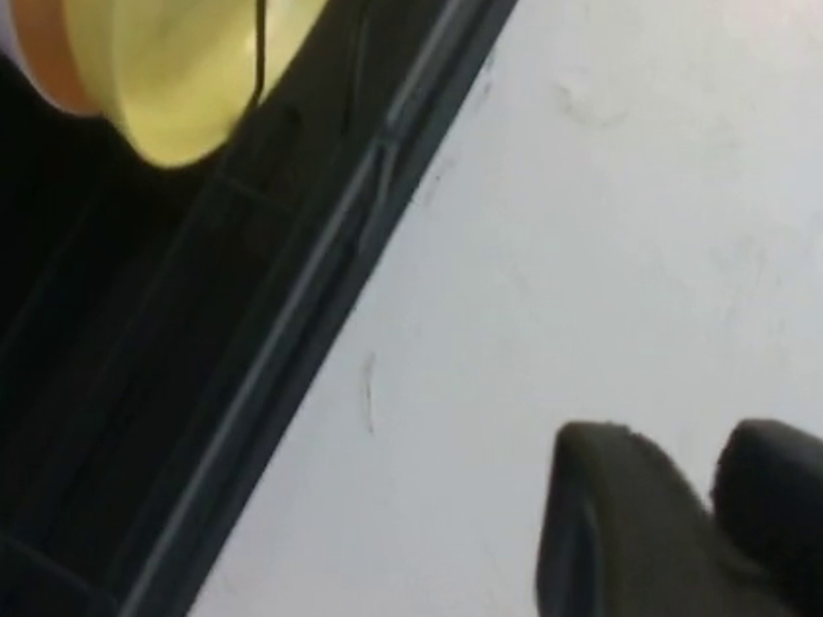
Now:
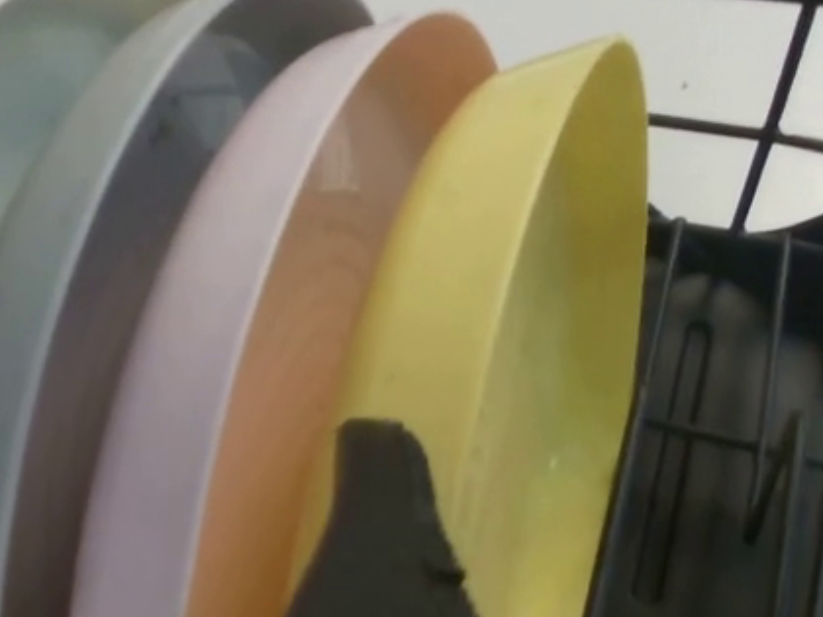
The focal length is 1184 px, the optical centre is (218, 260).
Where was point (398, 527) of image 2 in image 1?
on the gripper
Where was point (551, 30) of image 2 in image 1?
out of view
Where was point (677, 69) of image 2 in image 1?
out of view
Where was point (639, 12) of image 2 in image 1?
out of view
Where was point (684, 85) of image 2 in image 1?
out of view
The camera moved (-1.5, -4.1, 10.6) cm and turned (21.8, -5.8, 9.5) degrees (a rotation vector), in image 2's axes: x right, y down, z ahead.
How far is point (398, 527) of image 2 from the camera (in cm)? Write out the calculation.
In image 1: it moves with the camera, so can't triangulate
Depth ≈ 9.0 cm
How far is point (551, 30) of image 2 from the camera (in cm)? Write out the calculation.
In image 1: out of view, so can't triangulate
Depth ≈ 43.2 cm
